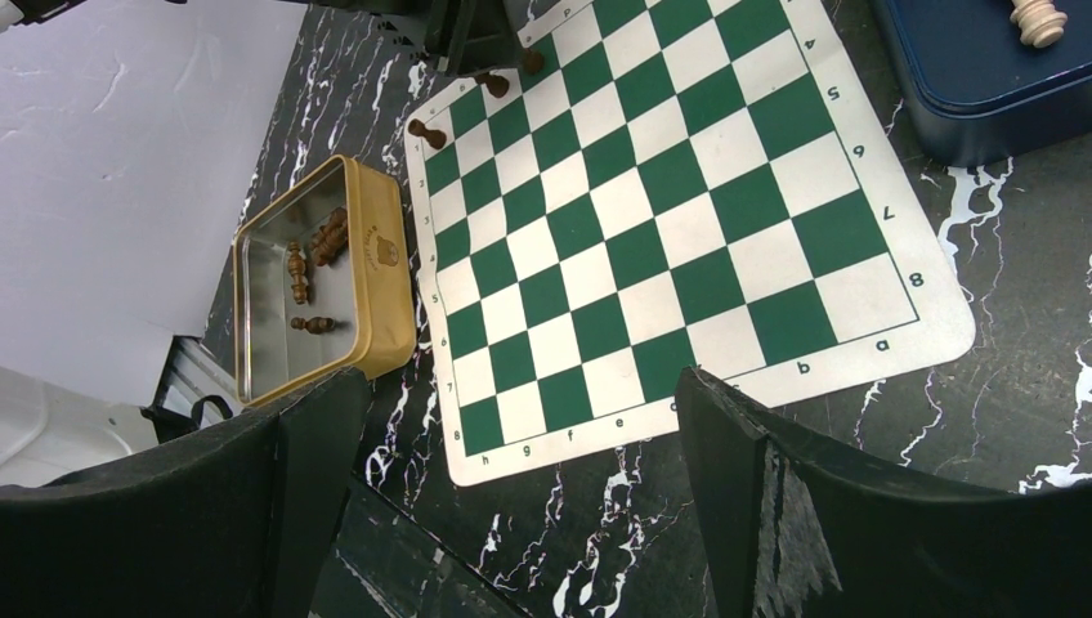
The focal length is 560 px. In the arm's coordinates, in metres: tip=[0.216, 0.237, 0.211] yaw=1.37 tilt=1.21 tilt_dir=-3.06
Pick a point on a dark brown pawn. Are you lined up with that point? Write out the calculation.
Dark brown pawn: at (434, 135)
Going straight down, the gripper lands at: (742, 415)
Gap right in the image: about -0.228 m
Gap up in the image: about 0.244 m
Image right, in the arm's axes = (cos(yaw), sin(yaw)) = (cos(1.37), sin(1.37)) = (0.199, 0.980)
Image up, in the arm's axes = (-sin(yaw), cos(yaw)) = (-0.980, 0.199)
Move = gap right * image right + gap up * image up = -0.228 * (0.199, 0.980) + 0.244 * (-0.980, 0.199) = (-0.284, -0.175) m
New position = tip + move = (0.216, 0.237) + (-0.284, -0.175) = (-0.068, 0.062) m
Distance to move = sqrt((-0.284)^2 + (-0.175)^2) = 0.334 m
Lined up (within 0.02 m)? 0.334 >= 0.02, so no
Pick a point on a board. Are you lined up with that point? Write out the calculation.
Board: at (668, 215)
Going straight down, the gripper lands at: (742, 415)
Gap right in the image: about -0.032 m
Gap up in the image: about 0.124 m
Image right, in the arm's axes = (cos(yaw), sin(yaw)) = (cos(1.37), sin(1.37)) = (0.199, 0.980)
Image up, in the arm's axes = (-sin(yaw), cos(yaw)) = (-0.980, 0.199)
Move = gap right * image right + gap up * image up = -0.032 * (0.199, 0.980) + 0.124 * (-0.980, 0.199) = (-0.128, -0.007) m
New position = tip + move = (0.216, 0.237) + (-0.128, -0.007) = (0.088, 0.230) m
Distance to move = sqrt((-0.128)^2 + (-0.007)^2) = 0.128 m
Lined up (within 0.02 m)? 0.128 >= 0.02, so no
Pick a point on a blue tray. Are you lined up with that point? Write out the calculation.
Blue tray: at (1002, 110)
Going straight down, the gripper lands at: (742, 415)
Gap right in the image: about 0.128 m
Gap up in the image: about 0.110 m
Image right, in the arm's axes = (cos(yaw), sin(yaw)) = (cos(1.37), sin(1.37)) = (0.199, 0.980)
Image up, in the arm's axes = (-sin(yaw), cos(yaw)) = (-0.980, 0.199)
Move = gap right * image right + gap up * image up = 0.128 * (0.199, 0.980) + 0.110 * (-0.980, 0.199) = (-0.082, 0.147) m
New position = tip + move = (0.216, 0.237) + (-0.082, 0.147) = (0.134, 0.384) m
Distance to move = sqrt((-0.082)^2 + 0.147^2) = 0.168 m
Lined up (within 0.02 m)? 0.168 >= 0.02, so no
